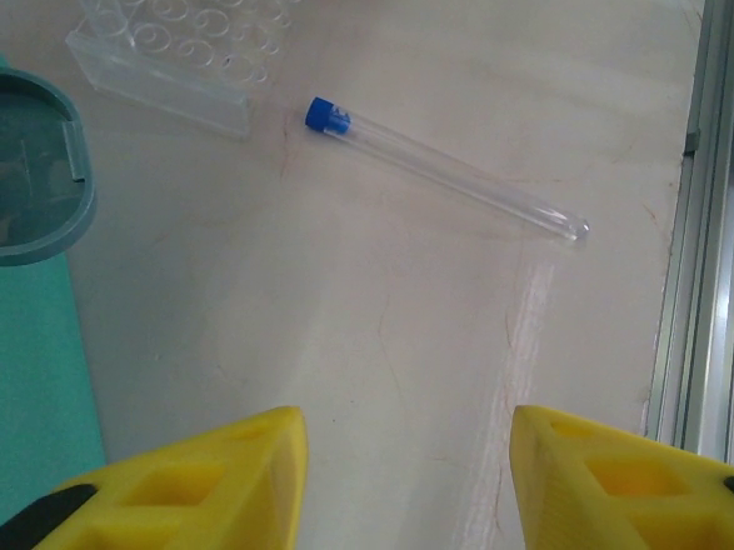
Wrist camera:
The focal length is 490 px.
**Question:** Is the robot's tool lined up with the blue cap @ <326, 118>, allowing 2 cm of error?
Options: No | Yes
**Answer:** No

